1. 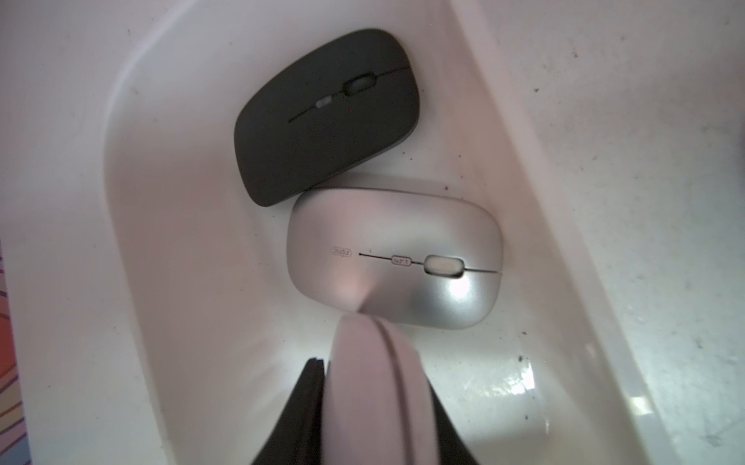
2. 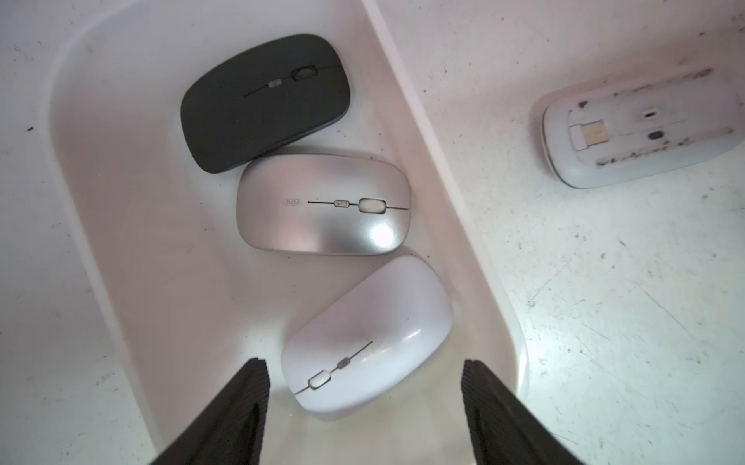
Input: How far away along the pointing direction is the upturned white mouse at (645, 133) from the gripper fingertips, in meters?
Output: 0.094
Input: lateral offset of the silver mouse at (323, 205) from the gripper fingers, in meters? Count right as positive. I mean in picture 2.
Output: -0.030
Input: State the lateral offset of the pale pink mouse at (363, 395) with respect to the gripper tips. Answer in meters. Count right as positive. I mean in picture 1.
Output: -0.003
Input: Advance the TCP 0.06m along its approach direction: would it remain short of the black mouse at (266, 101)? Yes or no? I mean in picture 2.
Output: Yes.
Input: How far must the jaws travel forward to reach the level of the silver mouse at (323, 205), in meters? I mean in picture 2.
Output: 0.080
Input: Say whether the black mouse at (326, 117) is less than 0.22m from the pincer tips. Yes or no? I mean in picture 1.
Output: Yes.
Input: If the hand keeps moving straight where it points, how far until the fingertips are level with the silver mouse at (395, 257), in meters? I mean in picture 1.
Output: 0.035
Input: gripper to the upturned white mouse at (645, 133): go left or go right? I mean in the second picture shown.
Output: right
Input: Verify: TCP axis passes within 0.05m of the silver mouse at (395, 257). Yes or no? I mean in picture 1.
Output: Yes.
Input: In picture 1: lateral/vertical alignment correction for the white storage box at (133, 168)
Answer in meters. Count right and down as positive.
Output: (-0.117, -0.056)
